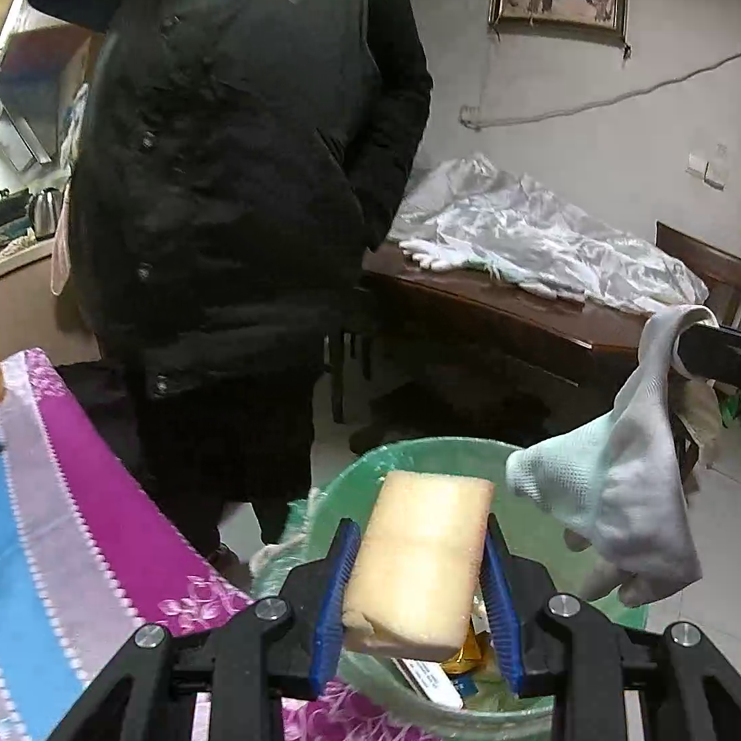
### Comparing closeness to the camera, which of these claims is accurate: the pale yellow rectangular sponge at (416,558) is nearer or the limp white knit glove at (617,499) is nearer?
the pale yellow rectangular sponge is nearer

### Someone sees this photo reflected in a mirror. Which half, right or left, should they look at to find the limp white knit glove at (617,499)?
left

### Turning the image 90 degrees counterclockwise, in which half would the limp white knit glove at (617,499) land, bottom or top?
top

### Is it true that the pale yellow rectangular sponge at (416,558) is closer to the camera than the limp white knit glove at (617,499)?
yes

